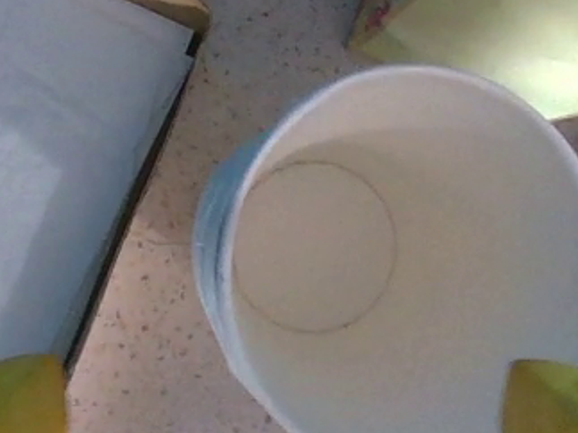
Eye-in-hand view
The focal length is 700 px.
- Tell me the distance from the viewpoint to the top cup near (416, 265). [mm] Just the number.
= 246
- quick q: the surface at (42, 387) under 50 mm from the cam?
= no
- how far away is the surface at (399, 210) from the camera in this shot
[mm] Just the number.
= 254
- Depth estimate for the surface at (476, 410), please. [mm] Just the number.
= 174
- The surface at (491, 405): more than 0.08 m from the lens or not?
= yes
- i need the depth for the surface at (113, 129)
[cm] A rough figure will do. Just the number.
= 32
